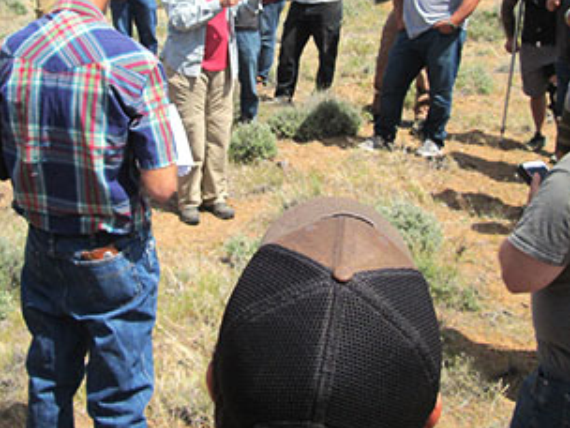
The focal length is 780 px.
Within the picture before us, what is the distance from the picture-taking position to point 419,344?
1.11m

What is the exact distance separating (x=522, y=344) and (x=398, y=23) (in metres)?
3.69

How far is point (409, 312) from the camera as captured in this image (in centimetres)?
111

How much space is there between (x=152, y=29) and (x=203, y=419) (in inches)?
222

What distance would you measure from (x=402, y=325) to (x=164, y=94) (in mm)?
1799

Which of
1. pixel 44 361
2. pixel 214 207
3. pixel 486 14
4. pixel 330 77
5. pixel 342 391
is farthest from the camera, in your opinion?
pixel 486 14

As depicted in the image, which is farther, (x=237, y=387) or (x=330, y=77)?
(x=330, y=77)

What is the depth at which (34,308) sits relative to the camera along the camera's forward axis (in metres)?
2.80

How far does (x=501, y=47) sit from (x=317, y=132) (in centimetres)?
521

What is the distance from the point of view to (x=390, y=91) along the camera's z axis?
6.91 meters

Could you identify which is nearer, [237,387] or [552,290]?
[237,387]

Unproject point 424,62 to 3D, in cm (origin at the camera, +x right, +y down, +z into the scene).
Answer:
(121, -132, 678)

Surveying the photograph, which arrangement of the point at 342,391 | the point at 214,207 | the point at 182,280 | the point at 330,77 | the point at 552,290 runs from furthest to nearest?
1. the point at 330,77
2. the point at 214,207
3. the point at 182,280
4. the point at 552,290
5. the point at 342,391

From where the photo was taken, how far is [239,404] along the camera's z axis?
3.58 feet

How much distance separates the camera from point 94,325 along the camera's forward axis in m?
2.72

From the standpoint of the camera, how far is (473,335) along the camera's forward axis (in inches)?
185

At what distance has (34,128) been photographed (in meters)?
2.57

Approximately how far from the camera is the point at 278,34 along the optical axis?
1183 cm

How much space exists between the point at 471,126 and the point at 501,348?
13.6ft

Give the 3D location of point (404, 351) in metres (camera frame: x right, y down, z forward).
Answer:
(0.16, 0.19, 1.09)

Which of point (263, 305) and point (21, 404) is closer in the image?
point (263, 305)

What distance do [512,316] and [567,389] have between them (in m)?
2.64

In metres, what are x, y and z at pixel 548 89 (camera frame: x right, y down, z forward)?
(2.39, -1.14, 7.14)
